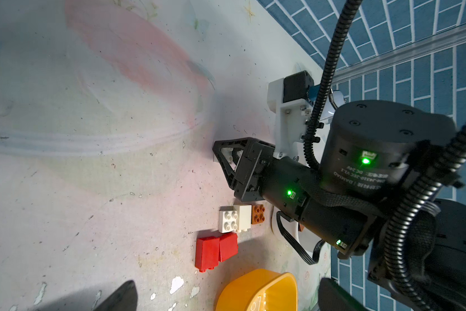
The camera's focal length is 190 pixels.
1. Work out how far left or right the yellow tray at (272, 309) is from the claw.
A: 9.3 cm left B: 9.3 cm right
B: 9.3 cm right
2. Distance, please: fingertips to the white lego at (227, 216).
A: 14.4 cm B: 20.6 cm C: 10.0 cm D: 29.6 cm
B: 20.6 cm
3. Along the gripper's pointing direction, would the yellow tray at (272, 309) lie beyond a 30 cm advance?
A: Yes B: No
B: No
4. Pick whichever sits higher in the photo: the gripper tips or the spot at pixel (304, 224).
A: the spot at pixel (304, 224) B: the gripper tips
A: the spot at pixel (304, 224)
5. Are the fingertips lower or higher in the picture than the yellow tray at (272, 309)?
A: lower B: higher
B: higher
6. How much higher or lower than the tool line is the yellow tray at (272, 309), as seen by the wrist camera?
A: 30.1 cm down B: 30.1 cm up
A: 30.1 cm down
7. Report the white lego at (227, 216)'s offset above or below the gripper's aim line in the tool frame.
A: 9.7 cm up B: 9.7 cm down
B: 9.7 cm down
